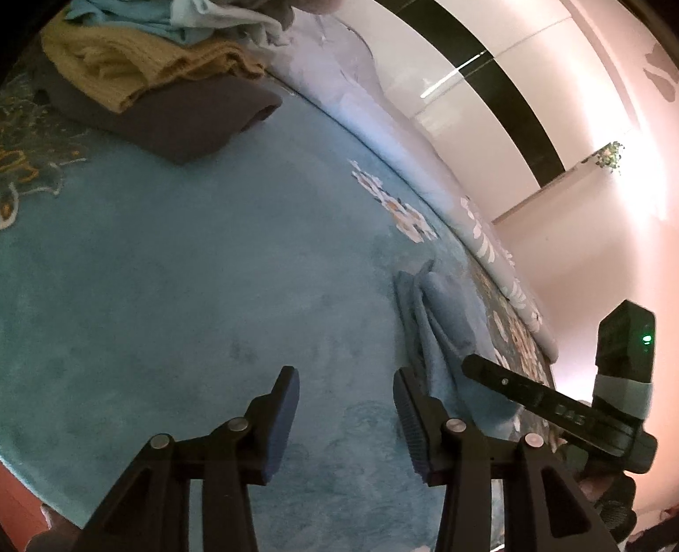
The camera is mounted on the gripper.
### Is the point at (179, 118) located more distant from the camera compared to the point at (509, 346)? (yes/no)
No

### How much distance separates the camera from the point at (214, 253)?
Depth: 166 millimeters.

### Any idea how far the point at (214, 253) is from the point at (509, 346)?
About 649 millimeters, straight-line.

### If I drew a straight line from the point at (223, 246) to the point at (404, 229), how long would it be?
Best guess: 332 millimeters.

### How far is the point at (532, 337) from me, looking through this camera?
Looks like 899 millimeters.

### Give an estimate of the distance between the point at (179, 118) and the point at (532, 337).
approx 1234 millimeters

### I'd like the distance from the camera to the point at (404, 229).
The point at (404, 229) sits about 442 millimeters away.

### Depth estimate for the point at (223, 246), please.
Depth: 175 millimeters.

